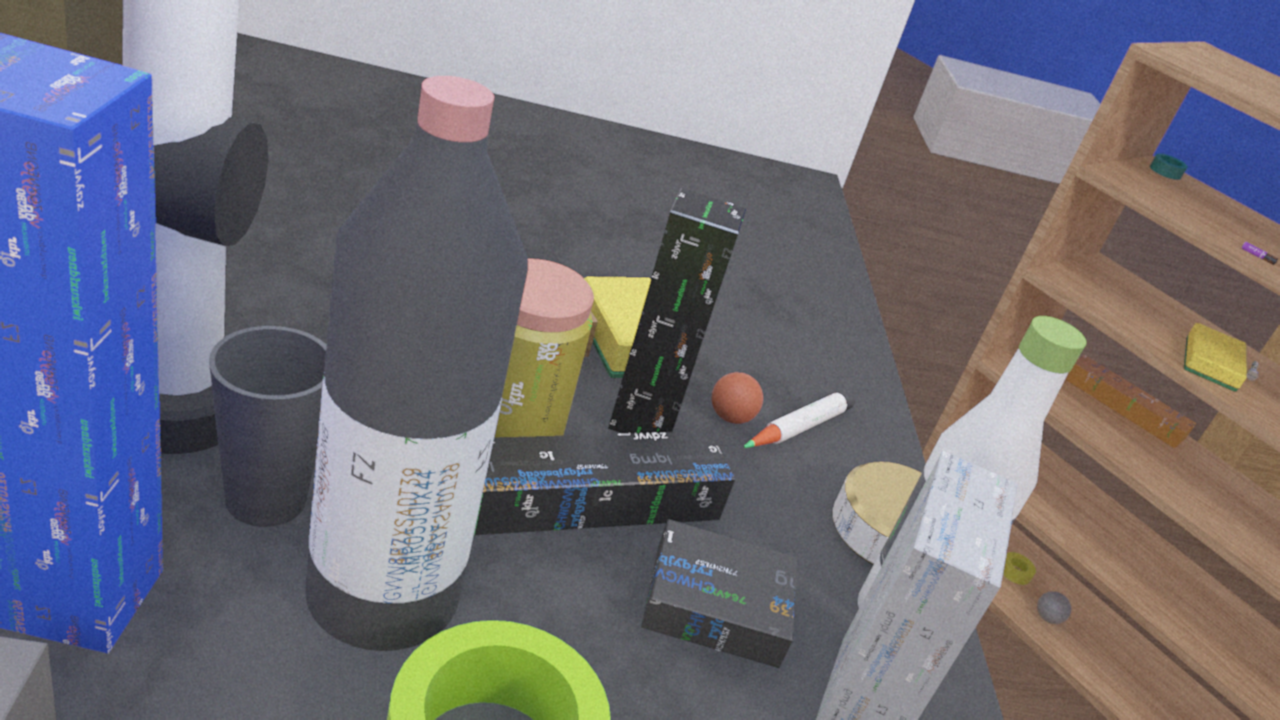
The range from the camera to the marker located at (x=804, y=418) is 838mm.
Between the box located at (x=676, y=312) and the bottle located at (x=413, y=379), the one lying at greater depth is the box.
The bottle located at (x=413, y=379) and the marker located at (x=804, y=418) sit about 426mm from each other.
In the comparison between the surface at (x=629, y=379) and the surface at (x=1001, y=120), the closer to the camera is the surface at (x=629, y=379).
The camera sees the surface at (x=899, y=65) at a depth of 4256mm.
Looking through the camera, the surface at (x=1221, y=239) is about 1423mm away.
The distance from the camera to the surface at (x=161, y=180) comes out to 570mm.
